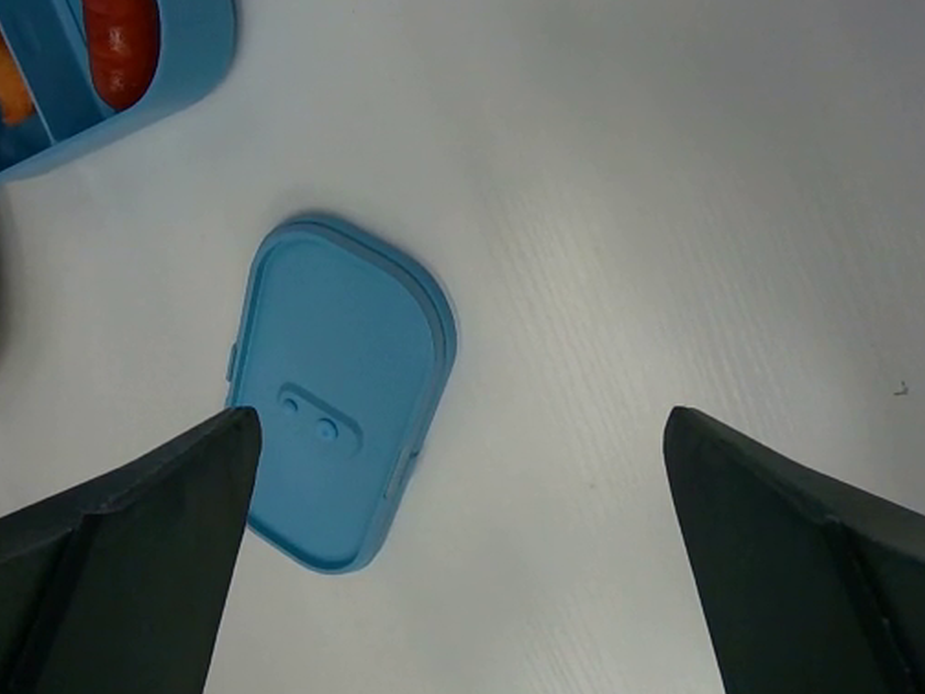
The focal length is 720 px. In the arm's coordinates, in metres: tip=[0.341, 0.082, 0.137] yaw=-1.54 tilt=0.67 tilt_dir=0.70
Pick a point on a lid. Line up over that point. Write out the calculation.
Lid: at (344, 414)
Spot straight below the gripper: (619, 270)
Error right in the picture ≈ -0.119 m
Error up in the picture ≈ -0.079 m
Picture right, in the arm's axes = (cos(yaw), sin(yaw)) = (cos(-1.54), sin(-1.54)) = (0.031, -1.000)
Picture up, in the arm's axes = (-sin(yaw), cos(yaw)) = (1.000, 0.031)
Move = error right × picture right + error up × picture up = -0.119 × (0.031, -1.000) + (-0.079) × (1.000, 0.031) = (-0.083, 0.117) m
Target = tip + move = (0.341, 0.082) + (-0.083, 0.117) = (0.258, 0.199) m
Distance to move = √((-0.083)² + 0.117²) = 0.143 m
Lined up to begin with (within 0.02 m)? 0.143 ≥ 0.02, so no
